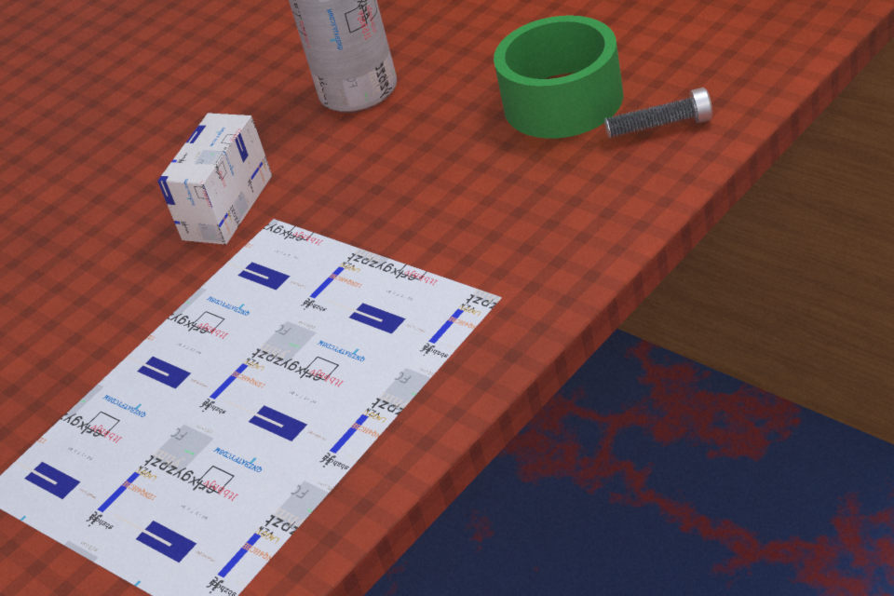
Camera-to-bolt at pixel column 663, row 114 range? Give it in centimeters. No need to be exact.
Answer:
Roughly 106 centimetres
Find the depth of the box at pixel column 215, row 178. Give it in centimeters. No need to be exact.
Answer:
Roughly 105 centimetres
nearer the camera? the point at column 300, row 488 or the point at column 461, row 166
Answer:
The point at column 300, row 488
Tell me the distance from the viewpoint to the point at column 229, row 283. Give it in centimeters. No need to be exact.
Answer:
Roughly 104 centimetres
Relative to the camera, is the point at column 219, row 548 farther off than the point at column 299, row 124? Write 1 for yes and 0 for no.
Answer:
0
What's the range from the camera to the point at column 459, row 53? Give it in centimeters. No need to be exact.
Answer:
Roughly 121 centimetres
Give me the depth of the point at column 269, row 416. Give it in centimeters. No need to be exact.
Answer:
Roughly 94 centimetres
